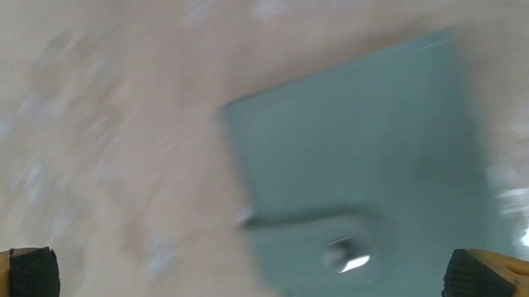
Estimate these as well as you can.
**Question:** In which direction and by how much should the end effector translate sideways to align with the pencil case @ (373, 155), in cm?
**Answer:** 3.7 centimetres right or so.

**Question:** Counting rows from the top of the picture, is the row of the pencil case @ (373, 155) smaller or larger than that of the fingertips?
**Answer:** The row number is smaller for the pencil case @ (373, 155).

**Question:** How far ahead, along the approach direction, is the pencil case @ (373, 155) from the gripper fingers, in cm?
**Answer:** 4.1 centimetres forward.

